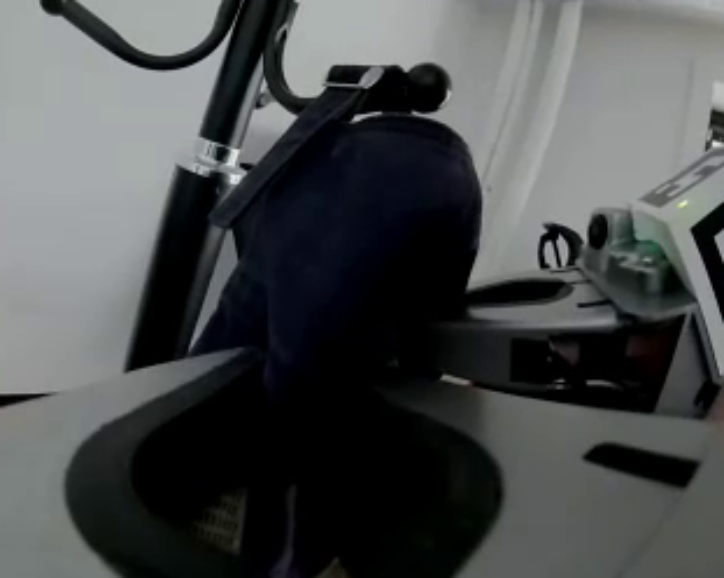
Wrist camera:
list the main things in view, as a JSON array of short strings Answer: ["dark navy cloth item", "black metal pole", "black curved hooks", "dark strap with metal buckle", "grey panel with dark-rimmed opening", "grey and white device with green light", "white wall"]
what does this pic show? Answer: A dark navy cloth item with a strap in front of a black pole with curved hooks, with grey gripper or robot parts in the foreground and at right, against a pale wall.
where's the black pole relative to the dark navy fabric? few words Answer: to the left of it
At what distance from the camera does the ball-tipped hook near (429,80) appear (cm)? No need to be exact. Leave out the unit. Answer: 13
